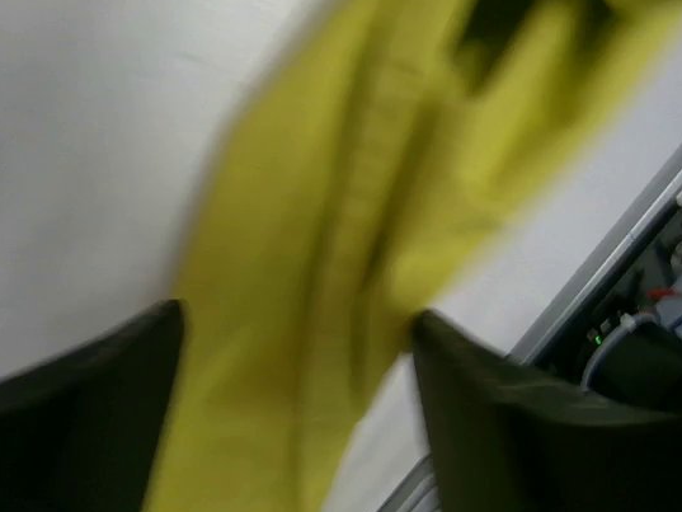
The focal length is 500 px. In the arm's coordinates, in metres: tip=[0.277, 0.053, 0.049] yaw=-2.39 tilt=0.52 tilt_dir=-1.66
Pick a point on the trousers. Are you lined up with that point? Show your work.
Trousers: at (334, 242)
Going straight down, the gripper lands at: (263, 266)
Offset right in the image ≈ 0.023 m
Offset up in the image ≈ 0.009 m
Image right, in the arm's axes = (cos(yaw), sin(yaw)) = (cos(-2.39), sin(-2.39)) = (-0.731, -0.683)
Image up, in the arm's axes = (-sin(yaw), cos(yaw)) = (0.683, -0.731)
Move = offset right × image right + offset up × image up = 0.023 × (-0.731, -0.683) + 0.009 × (0.683, -0.731) = (-0.011, -0.022) m
Goal = tip + move = (0.277, 0.053) + (-0.011, -0.022) = (0.266, 0.031) m
Length of the move = √((-0.011)² + (-0.022)²) = 0.025 m
Lined up (within 0.02 m)? 0.025 ≥ 0.02, so no
